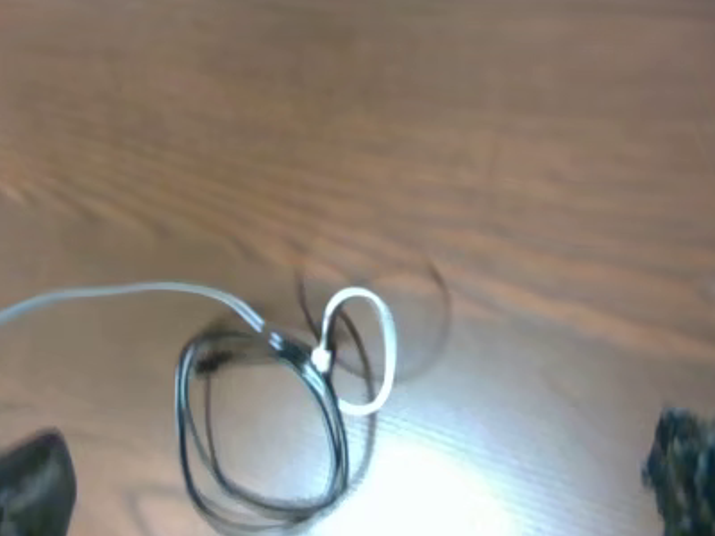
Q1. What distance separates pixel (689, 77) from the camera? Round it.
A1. 0.33 metres.

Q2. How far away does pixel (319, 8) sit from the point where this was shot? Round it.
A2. 0.43 metres.

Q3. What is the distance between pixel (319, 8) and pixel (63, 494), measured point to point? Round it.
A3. 0.41 metres.

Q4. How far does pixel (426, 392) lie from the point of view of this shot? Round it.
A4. 0.38 metres.

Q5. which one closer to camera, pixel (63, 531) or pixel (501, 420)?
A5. Pixel (63, 531).

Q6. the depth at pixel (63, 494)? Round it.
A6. 0.09 metres.

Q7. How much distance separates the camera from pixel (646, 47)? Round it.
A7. 0.34 metres.

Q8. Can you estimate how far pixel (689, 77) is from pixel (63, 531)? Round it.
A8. 0.37 metres.

